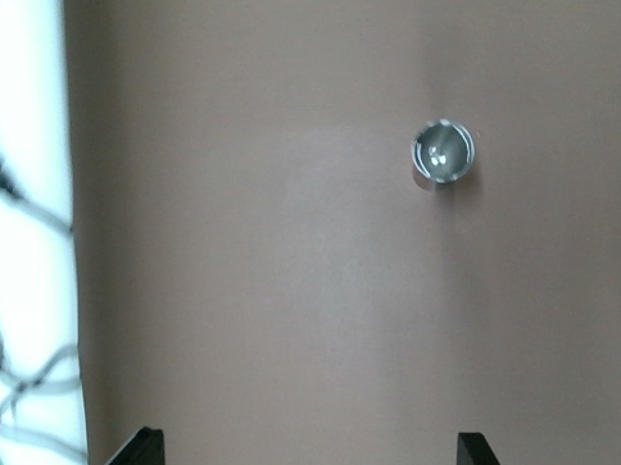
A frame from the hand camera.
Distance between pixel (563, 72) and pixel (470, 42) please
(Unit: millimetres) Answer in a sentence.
In the real scene, pixel (563, 72) and pixel (470, 42) are separated by 97 millimetres, point to point.
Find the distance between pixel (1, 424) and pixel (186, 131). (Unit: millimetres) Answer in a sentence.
Measured in 3D, the distance from pixel (1, 424) to pixel (186, 131) is 353 millimetres.
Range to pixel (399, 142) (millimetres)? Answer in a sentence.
Along the camera's viewing axis, pixel (399, 142) is 505 millimetres out.
